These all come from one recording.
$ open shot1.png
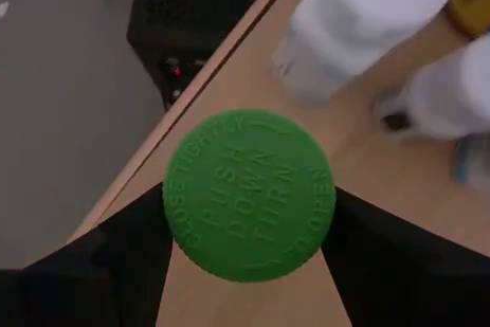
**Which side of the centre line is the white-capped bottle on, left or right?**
right

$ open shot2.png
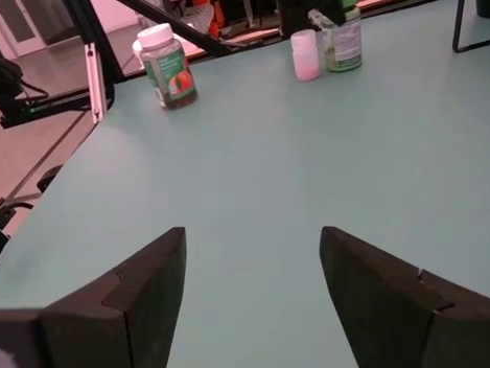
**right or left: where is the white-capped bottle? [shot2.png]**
left

